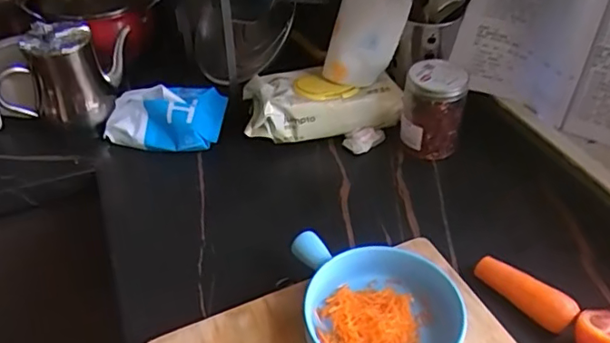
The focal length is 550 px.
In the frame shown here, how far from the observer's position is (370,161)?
78.2 centimetres

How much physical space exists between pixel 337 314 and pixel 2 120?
0.630 m

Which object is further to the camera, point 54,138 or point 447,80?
point 54,138

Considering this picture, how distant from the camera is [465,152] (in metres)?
0.822

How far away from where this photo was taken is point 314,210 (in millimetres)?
709

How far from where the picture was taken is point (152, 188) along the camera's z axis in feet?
2.829

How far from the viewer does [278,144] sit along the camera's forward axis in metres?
0.807

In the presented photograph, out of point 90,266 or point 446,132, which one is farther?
point 90,266

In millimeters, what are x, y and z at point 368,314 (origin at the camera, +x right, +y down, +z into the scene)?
(63, 142, 544)

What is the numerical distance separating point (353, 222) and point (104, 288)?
0.492m

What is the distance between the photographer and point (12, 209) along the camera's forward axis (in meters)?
0.800

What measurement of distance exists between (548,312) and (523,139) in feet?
0.984

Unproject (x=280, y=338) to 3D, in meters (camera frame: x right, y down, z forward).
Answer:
(-0.025, 0.169, 0.556)

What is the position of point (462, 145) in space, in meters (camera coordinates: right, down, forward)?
(0.237, -0.039, 0.826)

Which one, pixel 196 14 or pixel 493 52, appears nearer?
pixel 493 52

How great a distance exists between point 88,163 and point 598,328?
0.682 metres

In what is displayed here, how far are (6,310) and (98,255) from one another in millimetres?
184

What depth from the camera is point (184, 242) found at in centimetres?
92.9

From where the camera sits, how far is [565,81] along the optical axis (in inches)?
28.42

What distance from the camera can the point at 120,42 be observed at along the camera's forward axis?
0.831 metres

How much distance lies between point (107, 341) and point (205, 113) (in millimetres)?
487
